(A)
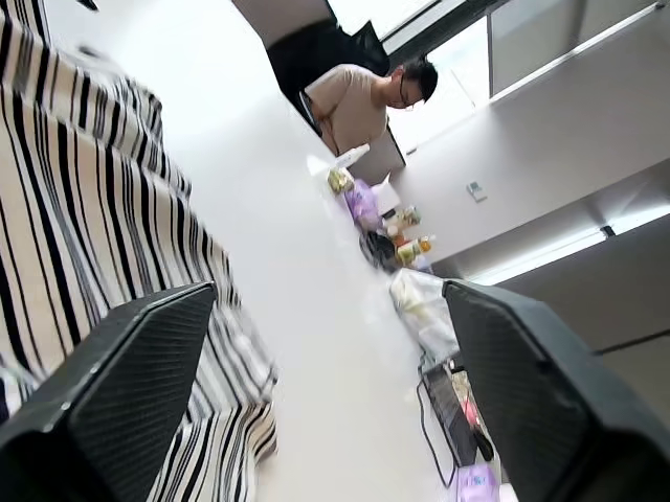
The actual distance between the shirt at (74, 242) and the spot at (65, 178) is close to 4.2 cm.
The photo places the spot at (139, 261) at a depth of 20.4 cm.
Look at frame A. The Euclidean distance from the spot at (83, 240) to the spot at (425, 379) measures 72.4 cm.
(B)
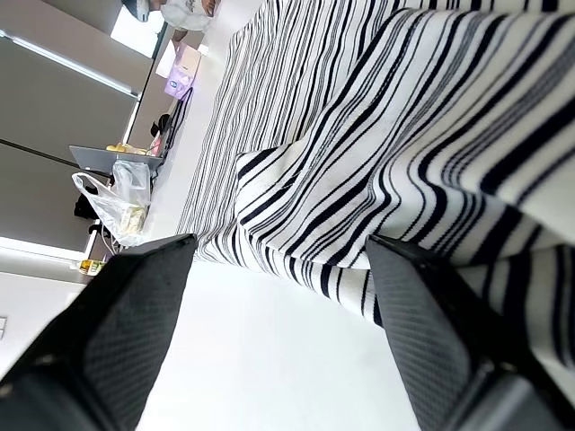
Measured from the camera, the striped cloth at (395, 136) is 10.8 cm away.
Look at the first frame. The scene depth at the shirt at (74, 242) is 17.3 cm.
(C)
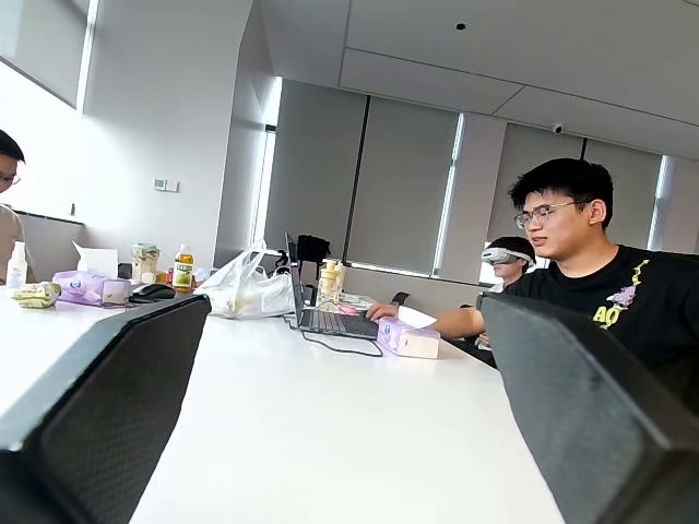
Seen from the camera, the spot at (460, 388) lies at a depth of 53.3 cm.
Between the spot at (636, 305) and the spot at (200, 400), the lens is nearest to the spot at (200, 400).
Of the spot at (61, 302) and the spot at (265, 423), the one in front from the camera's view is the spot at (265, 423).
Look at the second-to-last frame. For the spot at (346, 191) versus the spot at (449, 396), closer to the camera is the spot at (449, 396).
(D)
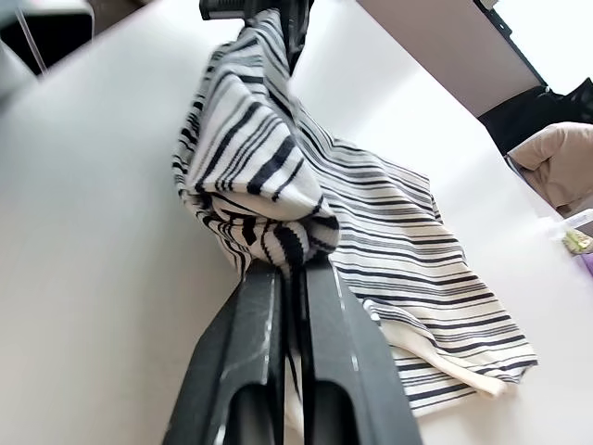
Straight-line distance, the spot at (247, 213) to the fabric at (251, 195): 0.6 cm.
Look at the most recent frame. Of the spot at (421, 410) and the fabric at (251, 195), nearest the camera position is the fabric at (251, 195).
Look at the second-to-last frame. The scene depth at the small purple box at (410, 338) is 68.6 cm.
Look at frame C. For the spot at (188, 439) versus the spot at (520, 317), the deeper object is the spot at (188, 439).
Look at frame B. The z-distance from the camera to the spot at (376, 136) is 11.5 cm.
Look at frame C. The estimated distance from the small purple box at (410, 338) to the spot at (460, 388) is 17.0 cm.
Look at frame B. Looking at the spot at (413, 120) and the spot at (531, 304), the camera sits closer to the spot at (531, 304).
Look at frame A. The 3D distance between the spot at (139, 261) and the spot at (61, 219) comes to 4.6 cm.
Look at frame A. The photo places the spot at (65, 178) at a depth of 18.4 cm.
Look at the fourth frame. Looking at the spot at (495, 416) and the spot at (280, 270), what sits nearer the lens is the spot at (280, 270).
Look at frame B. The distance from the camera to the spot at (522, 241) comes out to 7.2 cm.
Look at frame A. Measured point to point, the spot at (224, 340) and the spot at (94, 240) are 10.6 cm apart.
